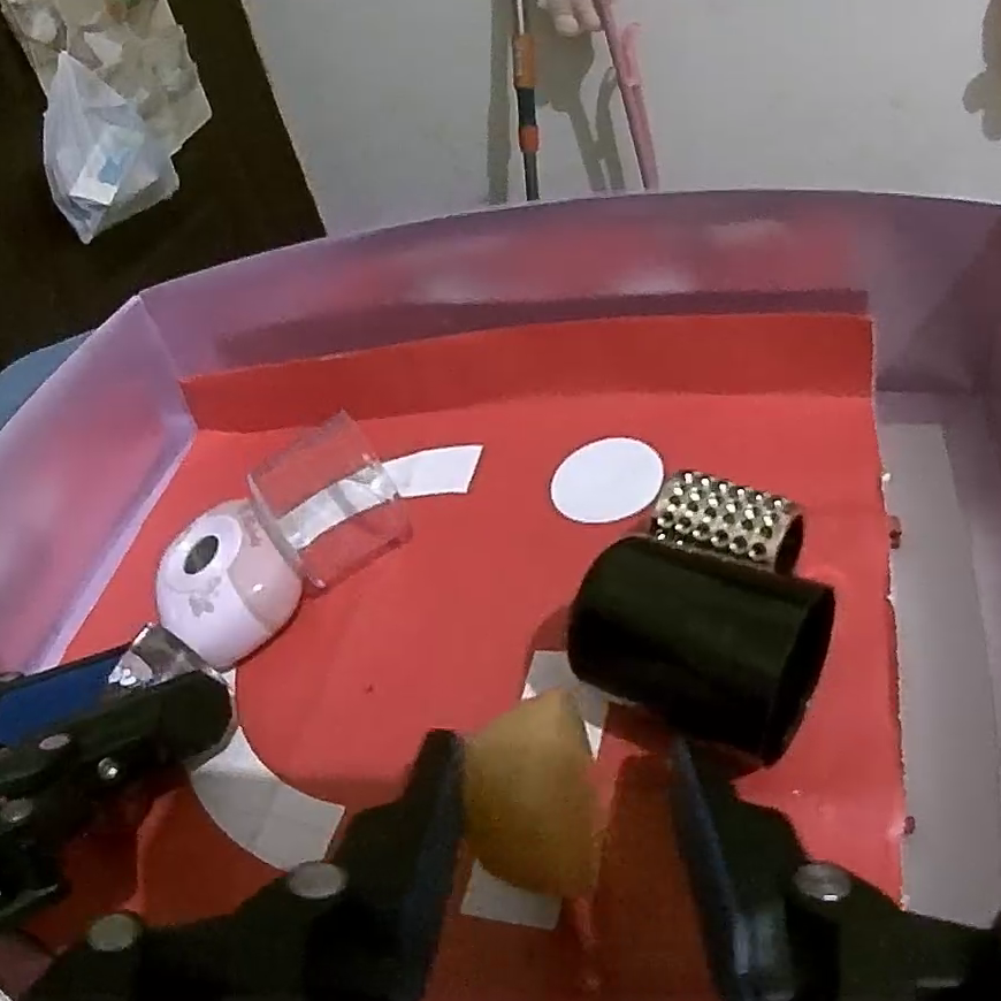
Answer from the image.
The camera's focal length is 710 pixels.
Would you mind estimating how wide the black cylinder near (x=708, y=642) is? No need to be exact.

I'd estimate 3 cm.

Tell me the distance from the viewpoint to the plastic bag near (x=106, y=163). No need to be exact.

Maybe 72 cm.

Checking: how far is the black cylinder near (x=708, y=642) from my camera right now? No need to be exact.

Looks like 12 cm.

